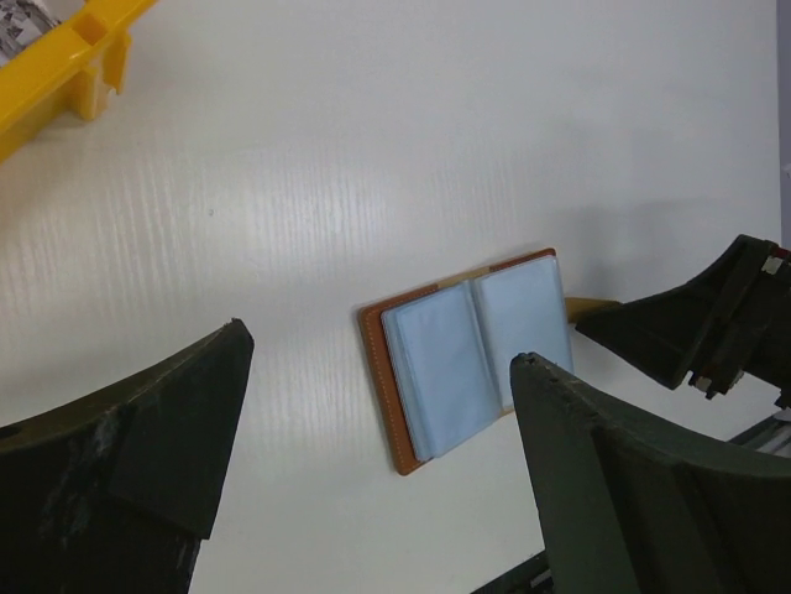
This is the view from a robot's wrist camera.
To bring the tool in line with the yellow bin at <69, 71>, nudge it left.
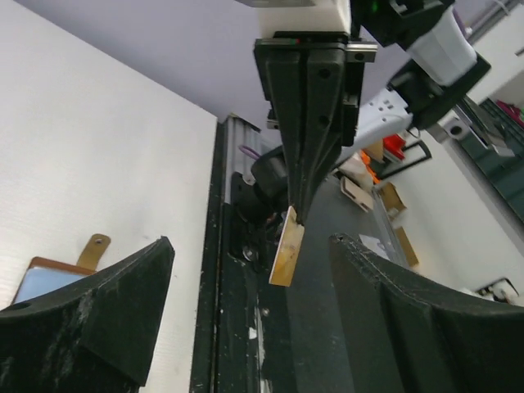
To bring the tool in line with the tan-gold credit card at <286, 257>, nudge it right.
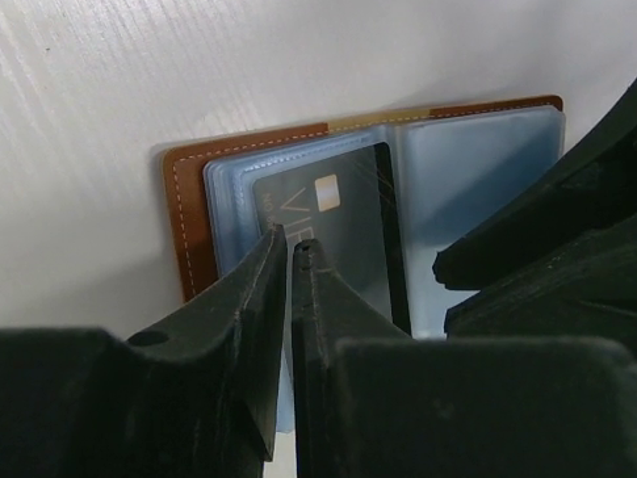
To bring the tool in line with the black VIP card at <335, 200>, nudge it right.
